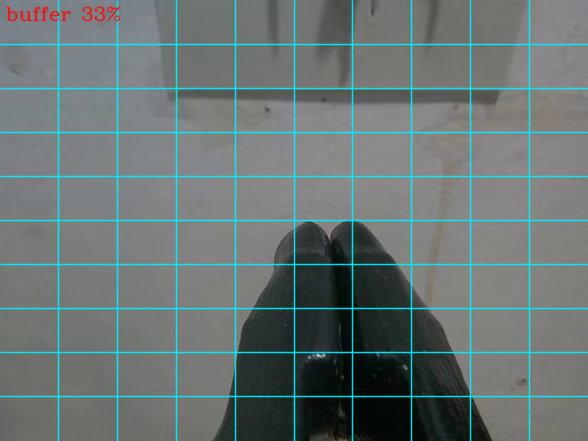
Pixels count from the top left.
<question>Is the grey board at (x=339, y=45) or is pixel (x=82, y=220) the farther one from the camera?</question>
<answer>Pixel (x=82, y=220)</answer>
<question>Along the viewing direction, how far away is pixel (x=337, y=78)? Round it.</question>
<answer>Around 36 centimeters</answer>
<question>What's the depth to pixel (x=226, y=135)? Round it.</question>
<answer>Around 40 centimeters</answer>
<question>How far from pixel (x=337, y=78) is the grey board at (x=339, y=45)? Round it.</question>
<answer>Around 3 centimeters</answer>
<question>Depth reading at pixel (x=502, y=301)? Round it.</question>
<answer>Around 46 centimeters</answer>
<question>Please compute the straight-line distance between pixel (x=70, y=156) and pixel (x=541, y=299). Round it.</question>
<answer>Around 58 centimeters</answer>
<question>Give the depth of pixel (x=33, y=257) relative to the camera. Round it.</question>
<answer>Around 49 centimeters</answer>
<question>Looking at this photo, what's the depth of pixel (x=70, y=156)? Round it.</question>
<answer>Around 43 centimeters</answer>
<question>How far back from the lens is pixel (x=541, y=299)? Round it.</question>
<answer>Around 45 centimeters</answer>
